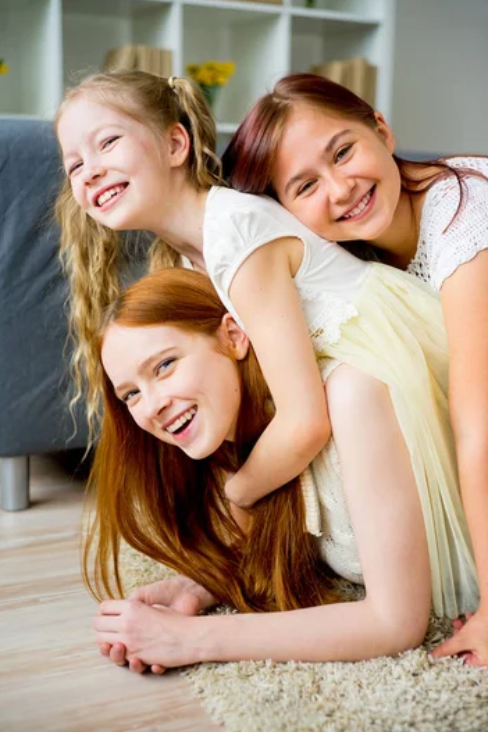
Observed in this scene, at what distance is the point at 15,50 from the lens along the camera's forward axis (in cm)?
364

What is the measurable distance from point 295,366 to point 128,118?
1.64ft

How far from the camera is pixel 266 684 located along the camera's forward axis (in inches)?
44.2

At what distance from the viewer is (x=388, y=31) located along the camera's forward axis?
3842 millimetres

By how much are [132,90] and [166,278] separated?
331 mm

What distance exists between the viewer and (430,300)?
1354 mm

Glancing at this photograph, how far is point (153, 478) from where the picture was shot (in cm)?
140

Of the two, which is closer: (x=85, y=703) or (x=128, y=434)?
(x=85, y=703)

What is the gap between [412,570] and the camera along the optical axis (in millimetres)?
1179

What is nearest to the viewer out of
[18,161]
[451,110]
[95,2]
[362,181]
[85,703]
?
[85,703]

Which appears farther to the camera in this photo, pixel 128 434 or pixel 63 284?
pixel 63 284

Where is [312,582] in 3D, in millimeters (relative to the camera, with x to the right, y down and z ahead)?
(96, 306, 1335)

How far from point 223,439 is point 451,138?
3423 mm

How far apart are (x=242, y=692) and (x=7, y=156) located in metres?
1.02

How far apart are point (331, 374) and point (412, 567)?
27 centimetres

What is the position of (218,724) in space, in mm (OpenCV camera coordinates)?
(-28, 406, 1072)

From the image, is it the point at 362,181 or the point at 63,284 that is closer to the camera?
the point at 362,181

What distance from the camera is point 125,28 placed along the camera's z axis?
3.76m

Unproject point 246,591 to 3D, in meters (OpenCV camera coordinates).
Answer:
(0.00, 0.32, 1.36)

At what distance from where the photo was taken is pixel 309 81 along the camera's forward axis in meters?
1.37

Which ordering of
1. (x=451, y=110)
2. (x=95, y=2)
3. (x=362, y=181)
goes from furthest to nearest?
1. (x=451, y=110)
2. (x=95, y=2)
3. (x=362, y=181)

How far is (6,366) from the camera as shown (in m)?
1.75

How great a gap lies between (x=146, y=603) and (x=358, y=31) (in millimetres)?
3195
